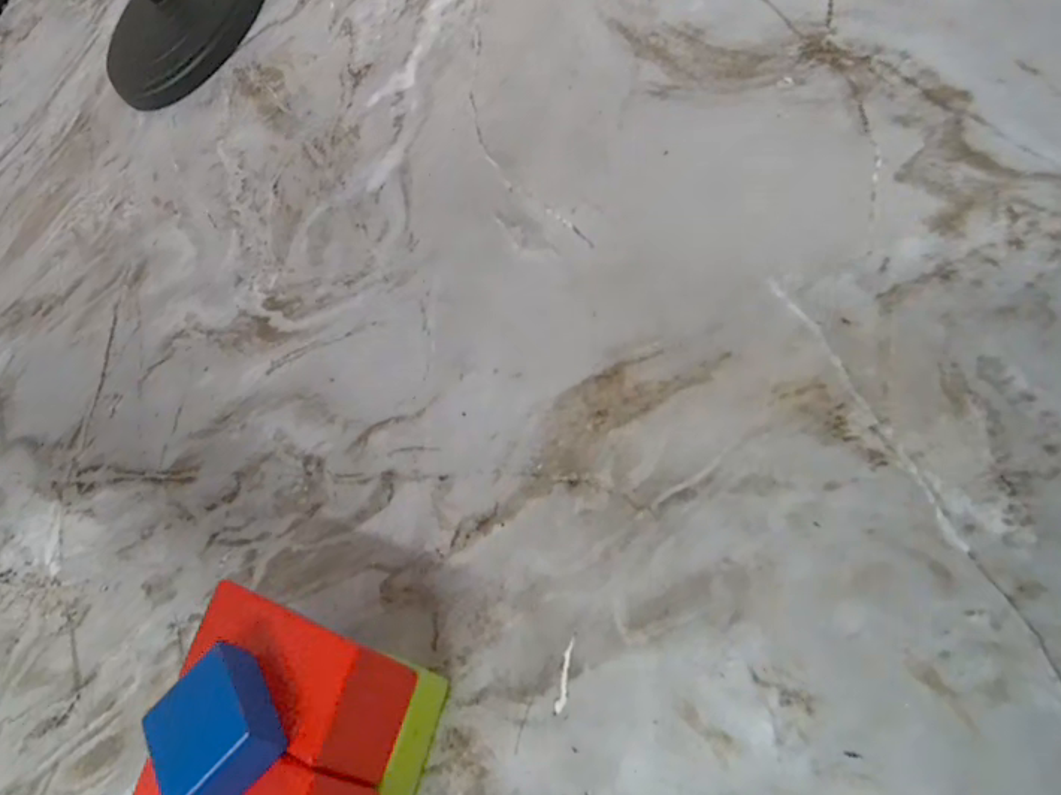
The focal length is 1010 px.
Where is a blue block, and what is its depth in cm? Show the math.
Pixel: (209, 725)
Endpoints: (166, 694), (255, 781)
Apparent size = √((255 - 166)² + (781 - 694)²) = 124 px
Real size ≈ 3.2 cm
Distance from the camera = focal length · real size / apparent size = 1010 · 3.2 / 124 = 26.1 cm
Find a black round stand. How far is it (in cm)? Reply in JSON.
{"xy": [180, 33], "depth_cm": 54.6}
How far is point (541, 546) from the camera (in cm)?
29.2
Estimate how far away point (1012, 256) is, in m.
0.254
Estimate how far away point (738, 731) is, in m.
0.239
